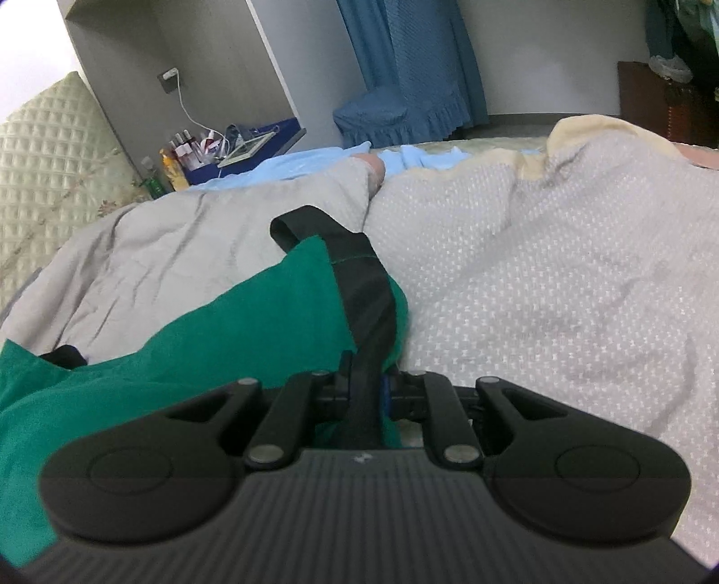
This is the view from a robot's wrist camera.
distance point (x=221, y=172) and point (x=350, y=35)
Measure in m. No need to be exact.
About 1.21 m, straight-line.
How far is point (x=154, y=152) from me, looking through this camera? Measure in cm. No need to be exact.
100 cm or so.
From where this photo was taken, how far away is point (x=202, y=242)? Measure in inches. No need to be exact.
The depth is 16 in.
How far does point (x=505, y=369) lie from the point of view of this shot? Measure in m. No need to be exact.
Maybe 0.13 m.
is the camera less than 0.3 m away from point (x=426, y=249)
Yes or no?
yes
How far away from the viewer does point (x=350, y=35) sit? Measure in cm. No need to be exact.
146 cm.
